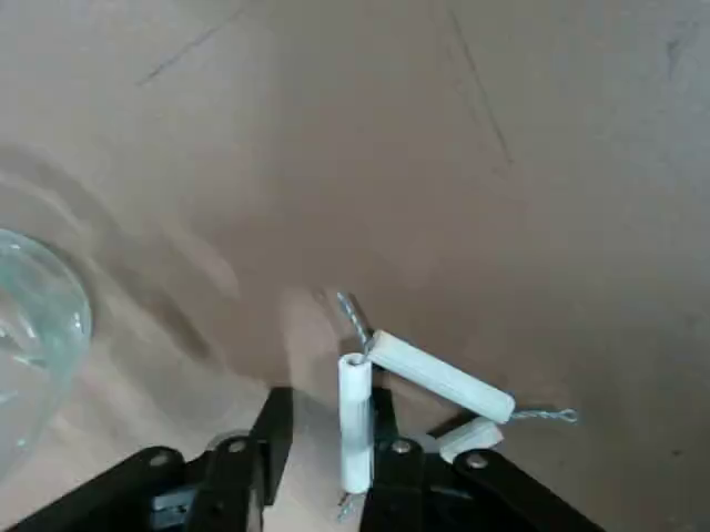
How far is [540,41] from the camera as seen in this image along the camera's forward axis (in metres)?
0.12

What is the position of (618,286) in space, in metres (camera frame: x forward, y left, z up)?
(0.147, -0.090, -0.005)

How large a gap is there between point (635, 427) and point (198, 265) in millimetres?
175

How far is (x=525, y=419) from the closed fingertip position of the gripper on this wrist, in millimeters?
74

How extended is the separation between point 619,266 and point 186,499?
5.73 inches

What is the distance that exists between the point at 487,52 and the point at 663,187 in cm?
7.2

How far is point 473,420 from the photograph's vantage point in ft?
0.53

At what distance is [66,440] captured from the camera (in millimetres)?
160

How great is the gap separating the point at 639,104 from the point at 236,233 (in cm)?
12.9

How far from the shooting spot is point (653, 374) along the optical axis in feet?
0.52

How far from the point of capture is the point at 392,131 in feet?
0.42

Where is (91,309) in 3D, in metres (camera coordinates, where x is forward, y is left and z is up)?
(0.143, 0.089, -0.013)

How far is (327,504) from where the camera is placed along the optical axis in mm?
175

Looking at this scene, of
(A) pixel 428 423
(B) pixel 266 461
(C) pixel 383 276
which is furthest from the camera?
(A) pixel 428 423

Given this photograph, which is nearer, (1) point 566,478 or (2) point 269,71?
(2) point 269,71

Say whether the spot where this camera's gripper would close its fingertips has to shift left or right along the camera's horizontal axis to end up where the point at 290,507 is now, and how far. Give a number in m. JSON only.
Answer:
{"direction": "left", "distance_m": 0.019}

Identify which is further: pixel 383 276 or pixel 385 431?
pixel 383 276

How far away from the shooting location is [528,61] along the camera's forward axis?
12.3 centimetres

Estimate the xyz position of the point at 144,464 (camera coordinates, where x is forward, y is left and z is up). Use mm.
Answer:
(100, 50, -45)

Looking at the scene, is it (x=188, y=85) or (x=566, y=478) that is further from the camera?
(x=566, y=478)

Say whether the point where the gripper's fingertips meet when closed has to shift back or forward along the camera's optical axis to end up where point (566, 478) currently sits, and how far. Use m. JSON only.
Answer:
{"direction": "forward", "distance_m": 0.019}

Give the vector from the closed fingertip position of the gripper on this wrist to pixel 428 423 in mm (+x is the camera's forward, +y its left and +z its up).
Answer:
(7, -36, -7)

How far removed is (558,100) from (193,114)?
0.11 m

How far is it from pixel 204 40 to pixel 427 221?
0.272ft

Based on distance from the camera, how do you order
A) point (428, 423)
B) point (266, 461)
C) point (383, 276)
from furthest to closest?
point (428, 423) > point (383, 276) > point (266, 461)

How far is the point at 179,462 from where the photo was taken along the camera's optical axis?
0.343 ft

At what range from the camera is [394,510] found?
0.257 ft
